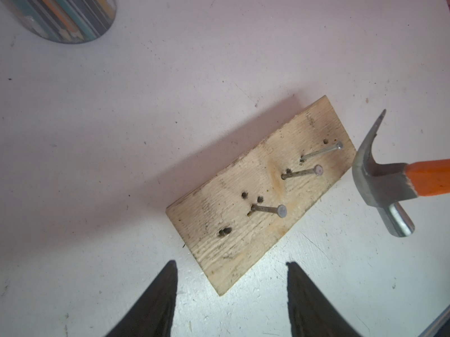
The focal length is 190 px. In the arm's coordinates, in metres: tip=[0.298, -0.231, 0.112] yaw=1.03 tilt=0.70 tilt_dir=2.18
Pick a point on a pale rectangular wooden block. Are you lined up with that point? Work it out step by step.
Pale rectangular wooden block: pixel (213, 208)
Going straight down, the gripper lands at: (205, 244)
Gap right in the image ≈ 0.005 m
Gap up in the image ≈ 0.026 m
Image right, in the arm's axes = (cos(yaw), sin(yaw)) = (cos(1.03), sin(1.03)) = (0.515, 0.857)
Image up, in the arm's axes = (-sin(yaw), cos(yaw)) = (-0.857, 0.515)
Move = gap right × image right + gap up × image up = 0.005 × (0.515, 0.857) + 0.026 × (-0.857, 0.515) = (-0.020, 0.018) m
Target = tip + move = (0.298, -0.231) + (-0.020, 0.018) = (0.278, -0.213) m
Length of the move = √((-0.020)² + 0.018²) = 0.027 m
Lined up (within 0.02 m)? 0.027 ≥ 0.02, so no
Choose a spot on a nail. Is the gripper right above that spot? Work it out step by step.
Nail: pixel (316, 171)
Going straight down, the gripper lands at: (205, 244)
Gap right in the image ≈ 0.092 m
Gap up in the image ≈ 0.056 m
Image right, in the arm's axes = (cos(yaw), sin(yaw)) = (cos(1.03), sin(1.03)) = (0.515, 0.857)
Image up, in the arm's axes = (-sin(yaw), cos(yaw)) = (-0.857, 0.515)
Move = gap right × image right + gap up × image up = 0.092 × (0.515, 0.857) + 0.056 × (-0.857, 0.515) = (-0.001, 0.108) m
Target = tip + move = (0.298, -0.231) + (-0.001, 0.108) = (0.297, -0.123) m
Length of the move = √((-0.001)² + 0.108²) = 0.108 m
Lined up (within 0.02 m)? 0.108 ≥ 0.02, so no
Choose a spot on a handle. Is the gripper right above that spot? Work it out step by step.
Handle: pixel (447, 176)
Going straight down, the gripper lands at: (205, 244)
Gap right in the image ≈ 0.161 m
Gap up in the image ≈ 0.049 m
Image right, in the arm's axes = (cos(yaw), sin(yaw)) = (cos(1.03), sin(1.03)) = (0.515, 0.857)
Image up, in the arm's axes = (-sin(yaw), cos(yaw)) = (-0.857, 0.515)
Move = gap right × image right + gap up × image up = 0.161 × (0.515, 0.857) + 0.049 × (-0.857, 0.515) = (0.041, 0.163) m
Target = tip + move = (0.298, -0.231) + (0.041, 0.163) = (0.339, -0.068) m
Length of the move = √(0.041² + 0.163²) = 0.168 m
Lined up (within 0.02 m)? 0.168 ≥ 0.02, so no
